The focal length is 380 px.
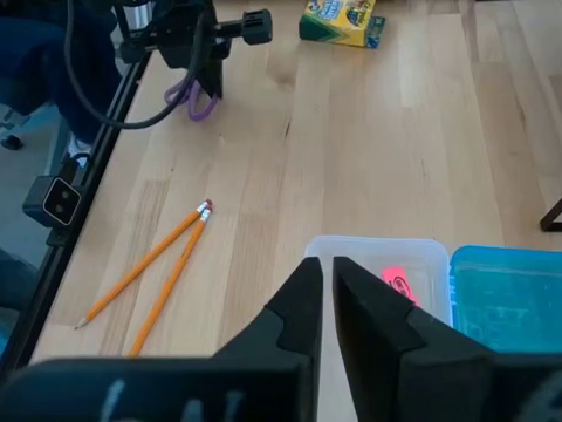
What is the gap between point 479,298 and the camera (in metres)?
0.355

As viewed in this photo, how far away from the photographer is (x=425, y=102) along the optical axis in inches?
18.90

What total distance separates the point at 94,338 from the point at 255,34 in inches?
14.52

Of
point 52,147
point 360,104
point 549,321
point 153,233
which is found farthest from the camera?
point 52,147

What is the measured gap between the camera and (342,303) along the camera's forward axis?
9.4 centimetres

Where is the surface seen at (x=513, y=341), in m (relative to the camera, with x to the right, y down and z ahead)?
(0.210, 0.118, 0.333)

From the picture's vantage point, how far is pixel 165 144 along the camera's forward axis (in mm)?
495

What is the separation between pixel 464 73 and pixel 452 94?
4.4 centimetres

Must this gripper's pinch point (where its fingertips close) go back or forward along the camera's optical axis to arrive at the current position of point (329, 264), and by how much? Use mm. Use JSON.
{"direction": "forward", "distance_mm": 280}

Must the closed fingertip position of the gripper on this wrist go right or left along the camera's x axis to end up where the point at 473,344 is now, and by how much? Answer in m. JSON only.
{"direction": "right", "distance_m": 0.017}

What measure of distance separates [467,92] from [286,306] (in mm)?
505

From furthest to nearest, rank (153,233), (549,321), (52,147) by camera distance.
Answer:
(52,147), (153,233), (549,321)

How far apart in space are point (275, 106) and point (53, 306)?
35.1 centimetres

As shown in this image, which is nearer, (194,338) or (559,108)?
(194,338)

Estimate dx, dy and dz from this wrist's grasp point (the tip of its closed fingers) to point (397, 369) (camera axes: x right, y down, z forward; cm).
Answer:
(0.5, 0.8, -4.8)

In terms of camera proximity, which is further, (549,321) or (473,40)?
(473,40)

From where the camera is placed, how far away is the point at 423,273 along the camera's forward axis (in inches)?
14.74

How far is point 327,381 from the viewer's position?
33.8cm

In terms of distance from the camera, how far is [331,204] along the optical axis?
16.74 inches

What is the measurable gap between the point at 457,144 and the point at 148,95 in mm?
420

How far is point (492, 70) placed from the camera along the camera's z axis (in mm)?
493

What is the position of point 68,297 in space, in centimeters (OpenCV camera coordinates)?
(-22.7, 9.2, 40.9)

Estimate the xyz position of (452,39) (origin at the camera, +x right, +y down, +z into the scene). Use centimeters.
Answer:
(24.6, -24.5, 53.1)

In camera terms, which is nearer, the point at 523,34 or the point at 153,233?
the point at 153,233

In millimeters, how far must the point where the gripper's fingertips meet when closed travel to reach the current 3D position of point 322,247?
287

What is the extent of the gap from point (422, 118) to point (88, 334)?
450 mm

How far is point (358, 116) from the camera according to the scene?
1.581 feet
